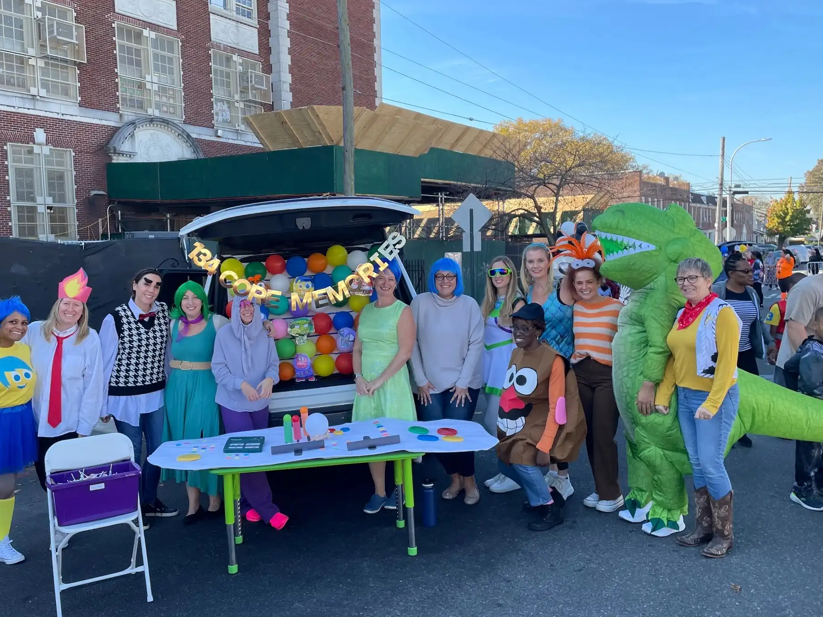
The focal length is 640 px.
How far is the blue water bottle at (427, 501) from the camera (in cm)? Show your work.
Endpoints: (427, 480), (429, 527)
Real size ≈ 31.8 cm
Size in the image = sqrt((429 - 427)^2 + (527 - 480)^2) = 47 px
Distance from the camera = focal length * real size / size in the image = 640 * 31.8 / 47 = 433.0 cm
